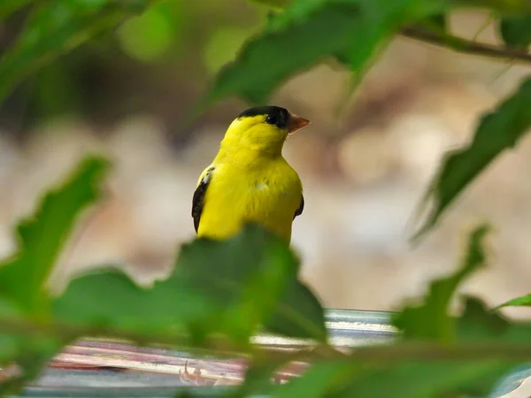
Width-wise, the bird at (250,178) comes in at 4.3 centimeters.
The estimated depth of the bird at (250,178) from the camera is 53.0 centimeters.
